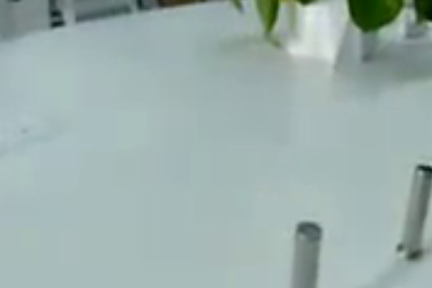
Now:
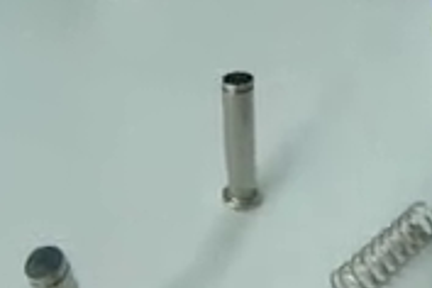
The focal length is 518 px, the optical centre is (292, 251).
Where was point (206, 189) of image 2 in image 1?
[386, 242]
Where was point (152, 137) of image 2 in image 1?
[350, 205]
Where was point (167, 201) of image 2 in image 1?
[358, 244]
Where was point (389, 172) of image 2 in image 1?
out of view
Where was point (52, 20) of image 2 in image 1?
[270, 110]
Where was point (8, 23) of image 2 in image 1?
[232, 102]
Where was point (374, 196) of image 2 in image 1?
out of view
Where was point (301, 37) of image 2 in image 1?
out of view
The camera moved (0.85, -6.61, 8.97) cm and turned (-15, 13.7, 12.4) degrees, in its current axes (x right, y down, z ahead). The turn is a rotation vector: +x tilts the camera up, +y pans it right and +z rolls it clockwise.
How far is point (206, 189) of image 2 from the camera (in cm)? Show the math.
In image 1: (386, 242)
Lens distortion: small
With the camera's turn undone = (386, 242) rotated by (15, -13.7, -12.4) degrees = (243, 97)
Parallax in y = 97 − 189 = -92 px
Pixels from centre = 97 − 251 = -154 px
Depth = (focal length × move down − pixels from centre × move ahead) / parallax = (518 × (-6.61) − (-154) × 8.97) / (-92) = (-3423.98 − (-1381.38)) / (-92) = -2042.6 / (-92) = 22.2 cm
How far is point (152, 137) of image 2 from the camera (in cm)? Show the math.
In image 1: (350, 205)
Lens distortion: too large to triangulate
Depth by eye ≈ 24.9 cm
